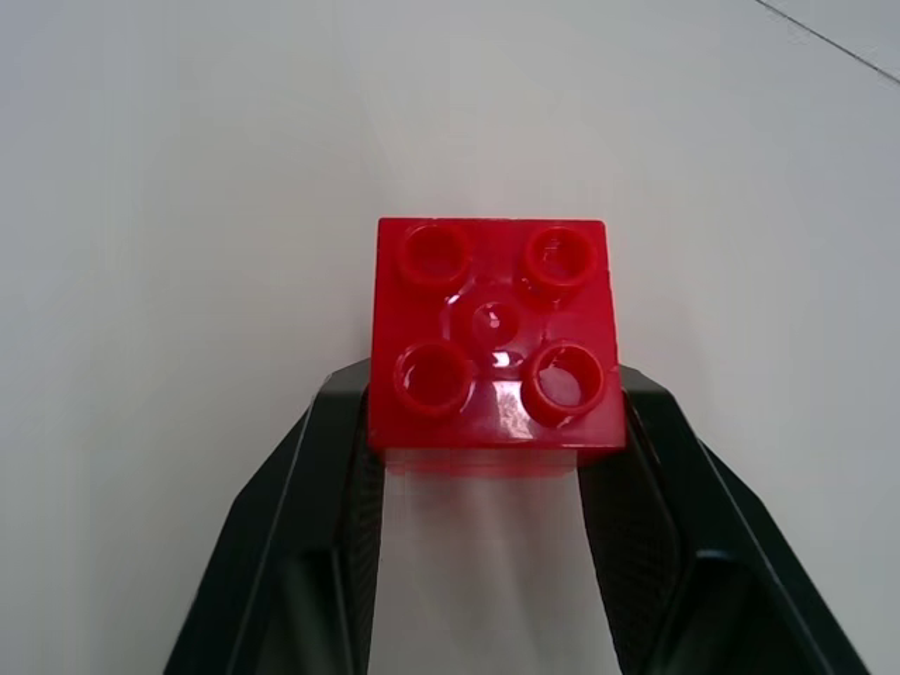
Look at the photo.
the red cube @ (492, 338) aperture needed: 3.2 centimeters
camera range to the red cube @ (492, 338): 7.2 centimeters
